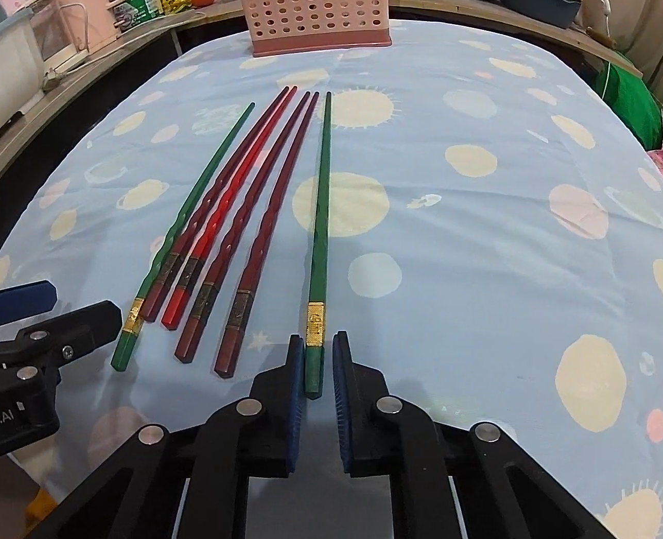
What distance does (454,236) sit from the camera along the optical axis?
155 millimetres

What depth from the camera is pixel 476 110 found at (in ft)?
0.72

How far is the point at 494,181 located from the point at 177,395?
208 mm

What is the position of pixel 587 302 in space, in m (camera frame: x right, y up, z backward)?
(0.131, -0.017, -0.124)

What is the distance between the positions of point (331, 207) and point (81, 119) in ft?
2.04

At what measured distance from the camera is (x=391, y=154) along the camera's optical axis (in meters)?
0.20

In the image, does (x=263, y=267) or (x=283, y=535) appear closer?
(x=283, y=535)

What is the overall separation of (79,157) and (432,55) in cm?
43.3

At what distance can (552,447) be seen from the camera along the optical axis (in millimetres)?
92

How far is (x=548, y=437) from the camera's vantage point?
9.5 cm

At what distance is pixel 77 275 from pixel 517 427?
0.26 meters

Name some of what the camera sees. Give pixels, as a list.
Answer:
- green bag (632, 95)
- pink appliance (91, 24)

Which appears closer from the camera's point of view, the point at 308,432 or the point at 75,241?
the point at 308,432

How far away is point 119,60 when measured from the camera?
362 mm

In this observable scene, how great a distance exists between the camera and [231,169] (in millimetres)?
202

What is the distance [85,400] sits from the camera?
12.0 centimetres

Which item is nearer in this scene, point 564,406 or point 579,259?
point 564,406

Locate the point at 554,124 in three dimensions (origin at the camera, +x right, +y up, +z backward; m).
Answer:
(0.196, 0.125, -0.207)
